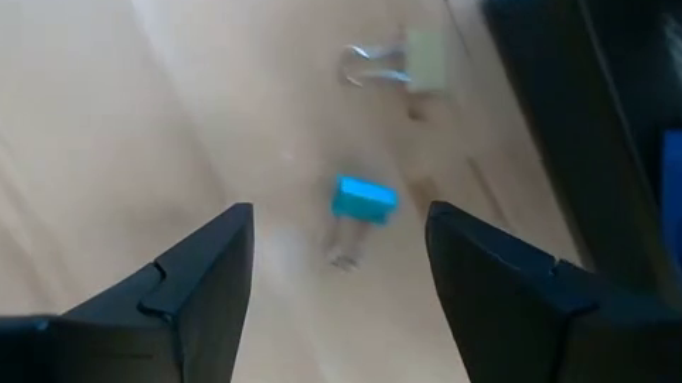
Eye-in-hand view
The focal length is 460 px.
1. If objects were handed over in order from the top of the image to the bottom, which of the pale clip at x=405, y=60 or the small blue clip at x=362, y=199 would be handed over last?
The small blue clip.
2. Viewing this photo on a small screen that starts at the top and scrolls down, which of the pale clip at x=405, y=60 or the small blue clip at x=362, y=199 comes into view first?
The pale clip.
